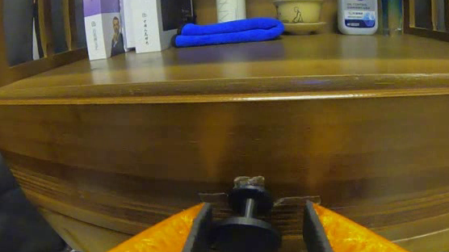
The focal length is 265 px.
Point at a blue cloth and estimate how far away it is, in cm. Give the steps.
Position in the image: (228, 32)
Endpoints: (176, 35), (284, 27)
Apparent span = √((284 − 176)² + (35 − 27)²) = 108 px
Physical span ≈ 13.2 cm
Distance = focal length × physical span ÷ apparent span = 265 × 13.2 ÷ 108 = 32.4 cm
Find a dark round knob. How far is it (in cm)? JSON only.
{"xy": [246, 222], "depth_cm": 11.9}
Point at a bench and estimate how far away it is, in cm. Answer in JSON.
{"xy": [274, 73], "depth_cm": 14.2}
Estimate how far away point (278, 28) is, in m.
0.312
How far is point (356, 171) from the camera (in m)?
0.144
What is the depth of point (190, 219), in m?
0.119
